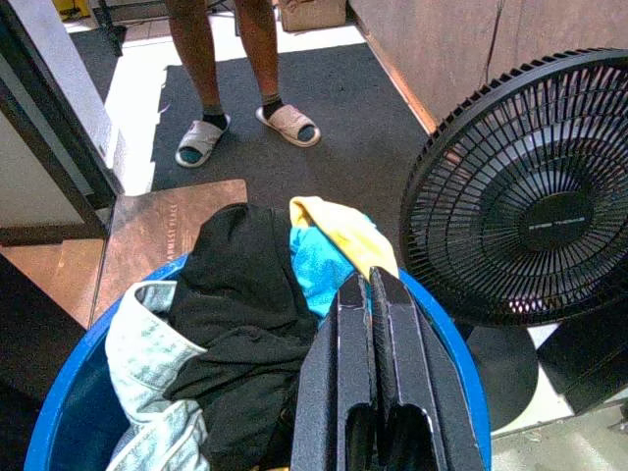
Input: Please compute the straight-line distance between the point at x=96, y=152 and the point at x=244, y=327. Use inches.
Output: around 36.4 inches
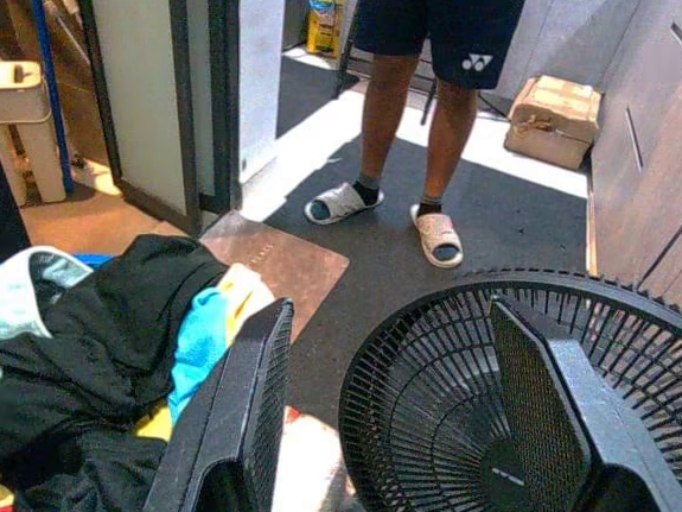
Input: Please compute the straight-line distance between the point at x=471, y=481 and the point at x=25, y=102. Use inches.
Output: around 48.8 inches
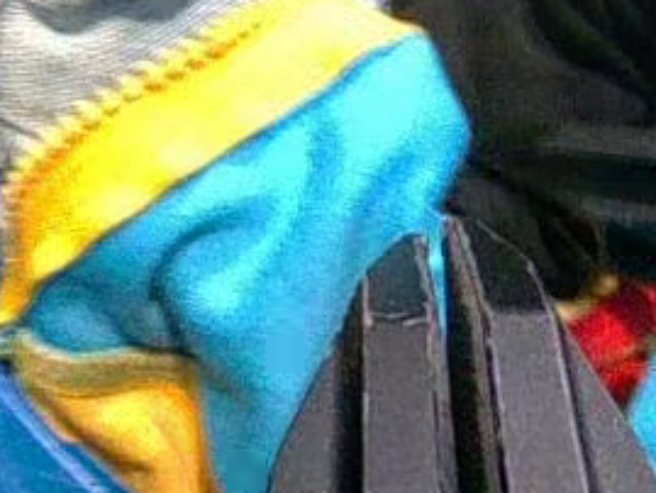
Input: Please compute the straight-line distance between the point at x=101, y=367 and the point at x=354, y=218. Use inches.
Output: around 1.8 inches
